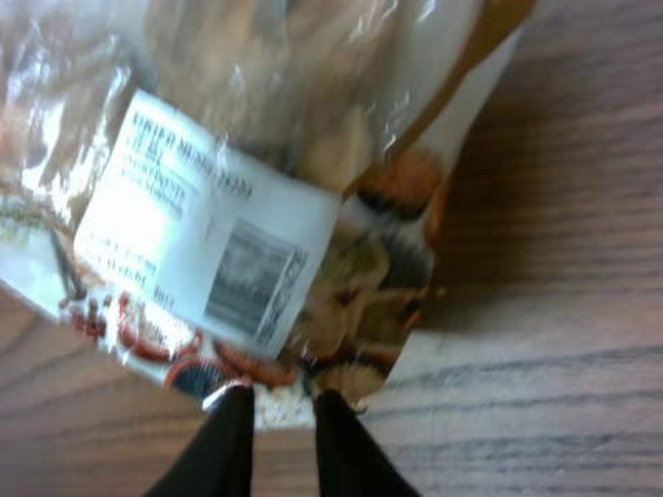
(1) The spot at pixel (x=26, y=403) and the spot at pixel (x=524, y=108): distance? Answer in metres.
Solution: Around 0.195 m.
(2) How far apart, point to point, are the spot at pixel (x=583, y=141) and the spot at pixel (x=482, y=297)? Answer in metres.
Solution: Around 0.038 m.
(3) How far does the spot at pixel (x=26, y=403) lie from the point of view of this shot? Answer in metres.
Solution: Around 0.165 m.
